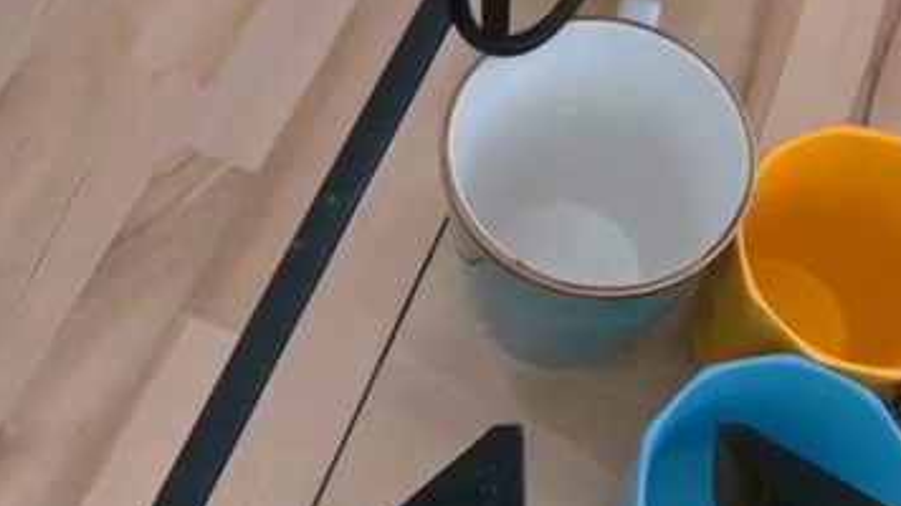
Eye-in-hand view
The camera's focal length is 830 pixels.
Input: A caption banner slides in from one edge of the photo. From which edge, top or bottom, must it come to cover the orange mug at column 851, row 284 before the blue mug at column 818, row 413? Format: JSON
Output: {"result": "top"}
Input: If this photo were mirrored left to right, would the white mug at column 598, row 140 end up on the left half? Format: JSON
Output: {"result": "yes"}
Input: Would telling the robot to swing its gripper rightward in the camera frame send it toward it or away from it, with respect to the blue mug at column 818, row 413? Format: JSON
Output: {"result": "toward it"}
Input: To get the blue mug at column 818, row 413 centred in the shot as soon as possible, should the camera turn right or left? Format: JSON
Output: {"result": "right"}
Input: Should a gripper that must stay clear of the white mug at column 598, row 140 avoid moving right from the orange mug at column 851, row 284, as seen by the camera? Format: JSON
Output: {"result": "no"}
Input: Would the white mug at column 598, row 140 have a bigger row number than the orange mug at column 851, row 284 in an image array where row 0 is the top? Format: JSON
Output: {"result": "no"}
